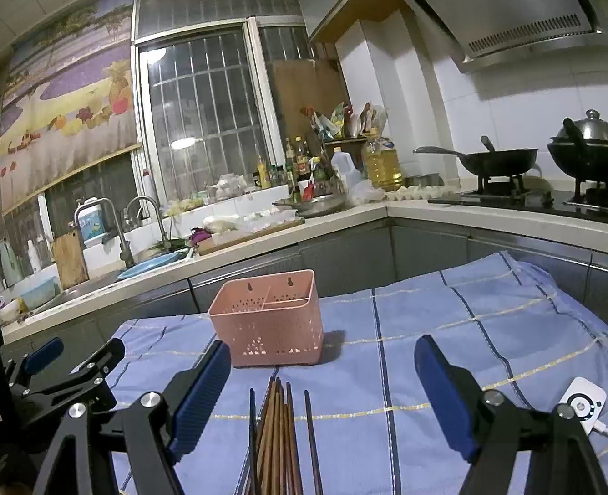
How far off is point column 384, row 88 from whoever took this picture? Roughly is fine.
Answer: 1226 millimetres.
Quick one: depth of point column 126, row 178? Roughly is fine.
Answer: 1241 millimetres.
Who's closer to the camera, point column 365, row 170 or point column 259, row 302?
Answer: Point column 259, row 302.
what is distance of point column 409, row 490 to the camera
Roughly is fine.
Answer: 171 millimetres.
